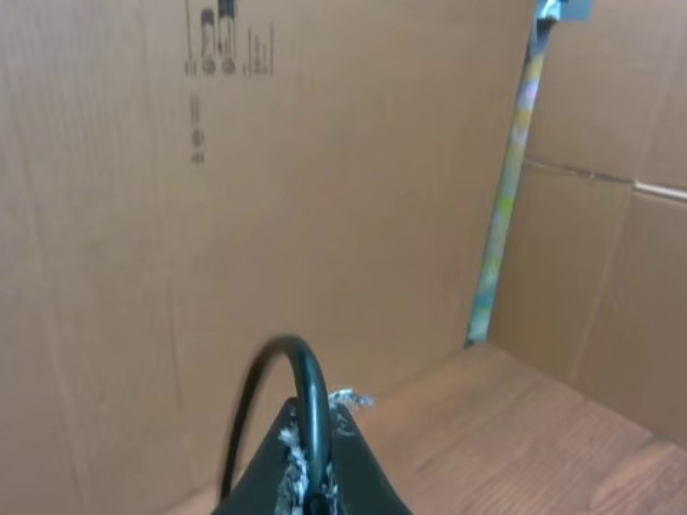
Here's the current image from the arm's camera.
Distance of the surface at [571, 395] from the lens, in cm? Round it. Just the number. 98
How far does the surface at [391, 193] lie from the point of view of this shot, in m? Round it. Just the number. 0.77
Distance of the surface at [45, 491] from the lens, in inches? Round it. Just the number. 22
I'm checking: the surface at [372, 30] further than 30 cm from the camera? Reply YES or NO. YES
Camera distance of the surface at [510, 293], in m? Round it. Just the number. 1.06
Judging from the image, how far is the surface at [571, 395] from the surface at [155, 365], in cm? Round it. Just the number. 83
